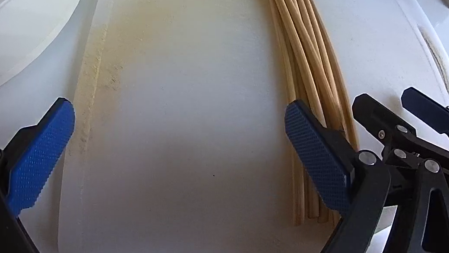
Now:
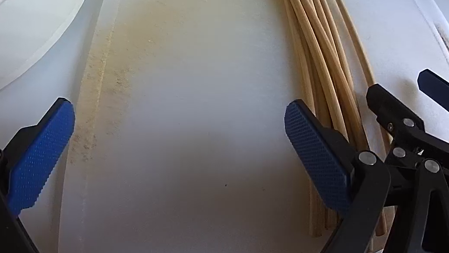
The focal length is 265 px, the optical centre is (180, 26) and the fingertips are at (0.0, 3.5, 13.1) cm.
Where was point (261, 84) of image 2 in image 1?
[246, 82]
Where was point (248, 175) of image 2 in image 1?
[234, 168]
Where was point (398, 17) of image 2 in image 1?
[381, 20]
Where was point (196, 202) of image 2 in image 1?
[186, 192]
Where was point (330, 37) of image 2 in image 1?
[313, 39]
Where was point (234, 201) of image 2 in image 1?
[221, 192]
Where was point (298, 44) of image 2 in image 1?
[283, 44]
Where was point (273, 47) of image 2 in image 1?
[258, 47]
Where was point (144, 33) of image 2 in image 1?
[137, 32]
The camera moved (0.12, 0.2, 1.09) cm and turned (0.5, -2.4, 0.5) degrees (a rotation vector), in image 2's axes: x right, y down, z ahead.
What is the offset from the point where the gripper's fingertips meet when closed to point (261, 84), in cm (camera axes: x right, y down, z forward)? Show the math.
In image 1: (246, 82)
Lens distortion: small
Without the rotation = (246, 82) rotated by (-0.5, 2.4, -0.5) degrees = (259, 84)
Parallax in x = 259 - 261 = -2 px, too small to triangulate
Estimated depth ≈ 15.7 cm
Right of the camera ≈ 5.1 cm
Down from the camera ≈ 3.6 cm
From the fingertips = (right, down, depth) - fingertips = (5.1, 3.6, 15.7) - (0.0, 3.5, 13.1) = (5.1, 0.1, 2.6) cm
Between the fingers? no
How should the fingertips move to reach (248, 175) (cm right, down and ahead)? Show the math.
In image 1: (234, 168)
Lens distortion: too large to triangulate
Estimated depth ≈ 12.1 cm
Right of the camera ≈ 3.6 cm
Down from the camera ≈ 7.9 cm
From the fingertips = (right, down, depth) - fingertips = (3.6, 7.9, 12.1) - (0.0, 3.5, 13.1) = (3.6, 4.4, -1.0) cm
Between the fingers? no
